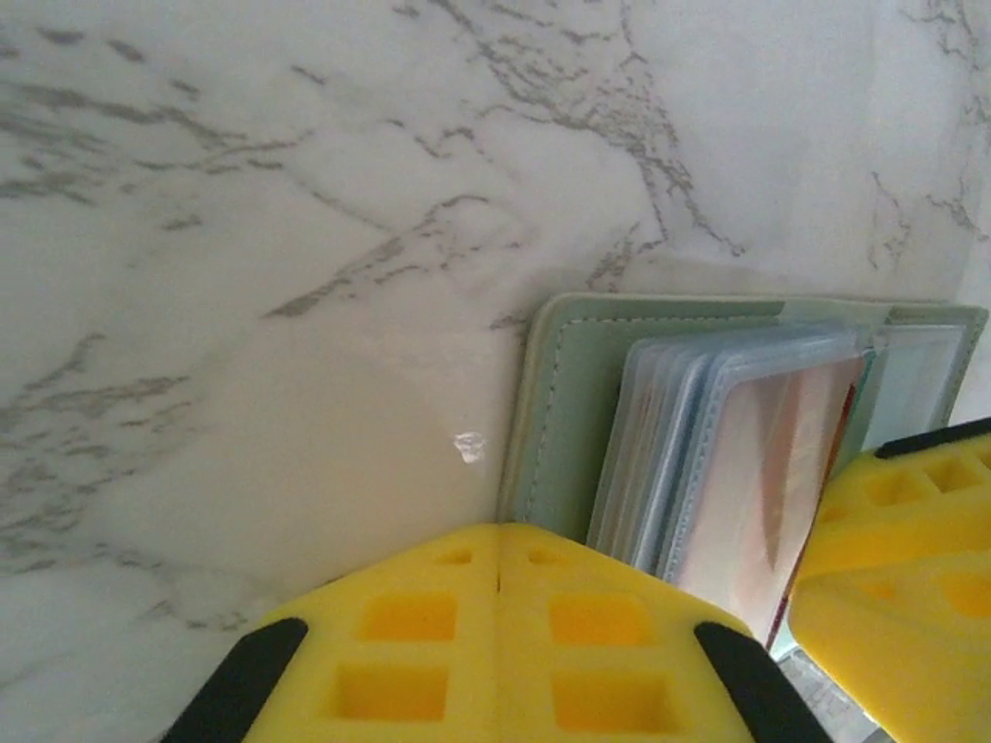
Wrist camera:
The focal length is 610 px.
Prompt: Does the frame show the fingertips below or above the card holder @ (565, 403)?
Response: Below.

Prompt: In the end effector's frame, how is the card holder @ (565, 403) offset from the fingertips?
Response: Right by 0.9 cm, up by 2.5 cm, forward by 0.6 cm.

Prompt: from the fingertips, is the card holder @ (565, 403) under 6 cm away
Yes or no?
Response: Yes.

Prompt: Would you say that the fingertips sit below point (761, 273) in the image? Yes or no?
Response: Yes.

